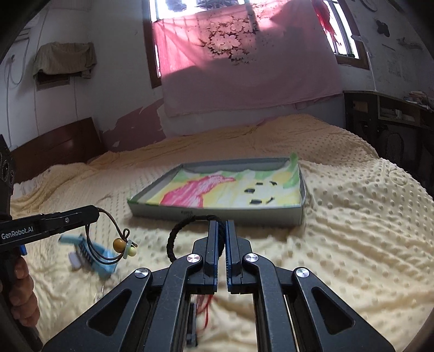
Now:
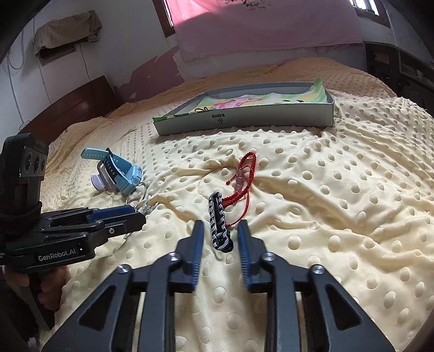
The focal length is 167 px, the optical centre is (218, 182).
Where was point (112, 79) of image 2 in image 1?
[98, 123]
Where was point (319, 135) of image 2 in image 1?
[284, 241]
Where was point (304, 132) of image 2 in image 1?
[268, 240]
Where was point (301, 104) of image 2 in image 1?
[270, 209]
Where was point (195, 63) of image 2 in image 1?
[178, 120]
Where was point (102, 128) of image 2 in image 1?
[82, 179]
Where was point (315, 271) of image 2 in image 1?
on the gripper
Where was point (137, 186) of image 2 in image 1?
[111, 275]
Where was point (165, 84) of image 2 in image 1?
[147, 138]
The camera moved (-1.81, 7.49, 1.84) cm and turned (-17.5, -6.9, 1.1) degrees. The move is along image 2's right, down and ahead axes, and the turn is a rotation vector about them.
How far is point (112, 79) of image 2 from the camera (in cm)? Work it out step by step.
Match in image 1: (98, 123)
Lens distortion: too large to triangulate
Depth ≈ 129.0 cm
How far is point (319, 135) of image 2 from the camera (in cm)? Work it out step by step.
Match in image 1: (284, 241)
Lens distortion: too large to triangulate
Depth ≈ 18.0 cm
